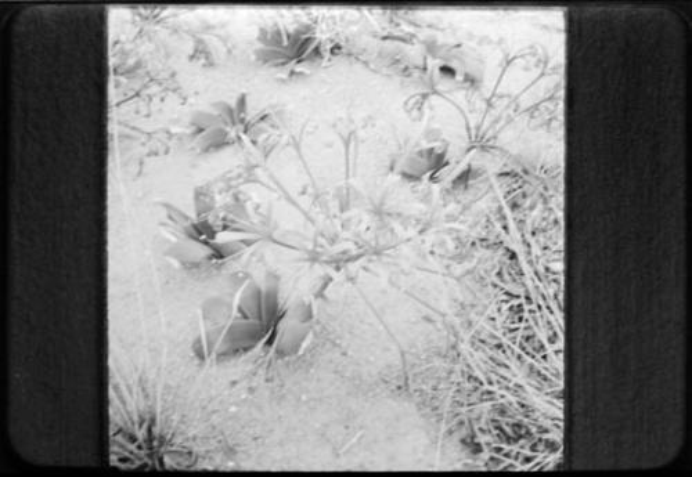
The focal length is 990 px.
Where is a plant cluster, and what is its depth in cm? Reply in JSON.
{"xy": [492, 103], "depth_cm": 229.8}
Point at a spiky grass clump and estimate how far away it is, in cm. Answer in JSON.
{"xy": [510, 333], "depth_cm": 228.5}
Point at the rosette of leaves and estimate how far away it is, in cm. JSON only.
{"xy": [252, 318], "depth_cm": 225.6}
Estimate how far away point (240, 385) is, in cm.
226.7
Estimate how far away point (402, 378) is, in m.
2.277
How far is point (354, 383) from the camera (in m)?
2.275
